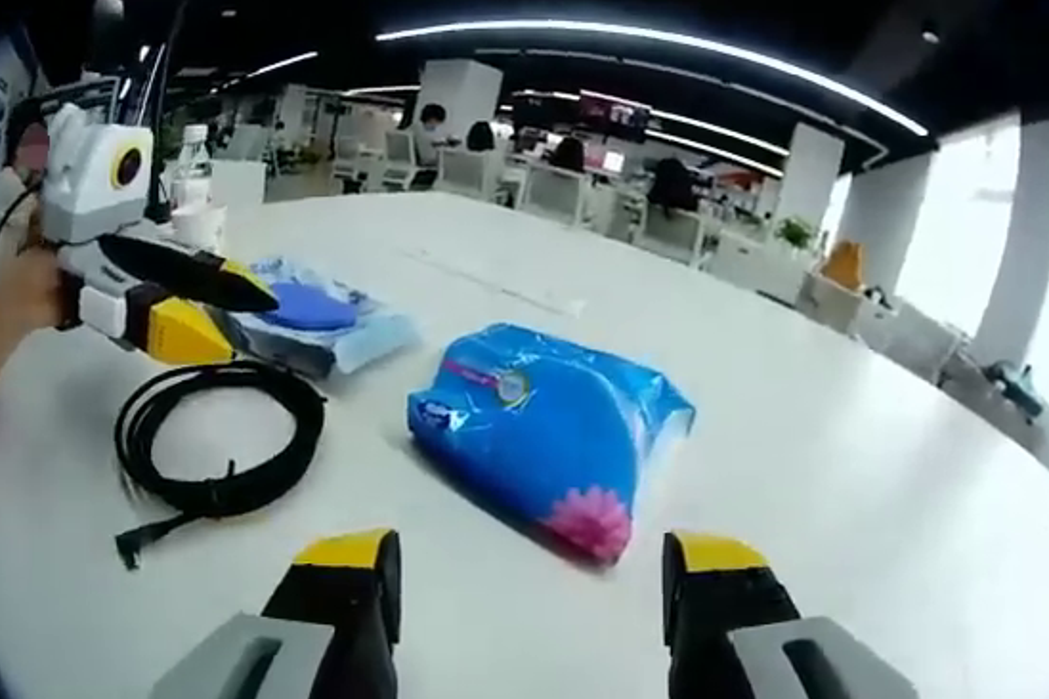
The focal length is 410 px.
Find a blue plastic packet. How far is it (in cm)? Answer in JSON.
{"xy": [549, 424], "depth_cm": 18.4}
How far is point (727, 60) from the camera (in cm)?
339.6
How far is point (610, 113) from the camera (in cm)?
323.7
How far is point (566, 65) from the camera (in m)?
4.355
